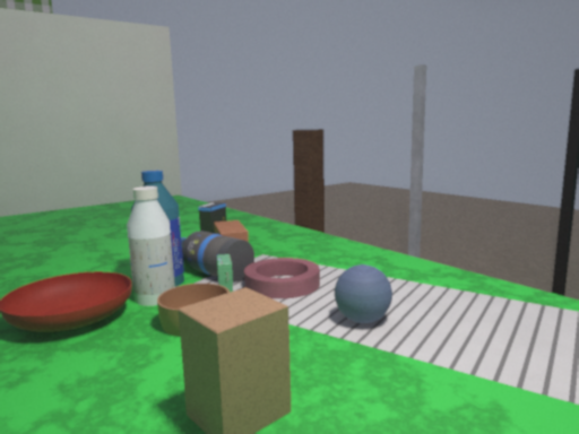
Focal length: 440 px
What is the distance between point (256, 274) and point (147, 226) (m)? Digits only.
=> 0.160
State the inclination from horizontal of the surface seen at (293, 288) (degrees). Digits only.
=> 90
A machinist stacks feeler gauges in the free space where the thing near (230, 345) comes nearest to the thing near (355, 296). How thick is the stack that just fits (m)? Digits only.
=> 0.141
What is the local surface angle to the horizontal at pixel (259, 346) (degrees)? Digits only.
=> 90
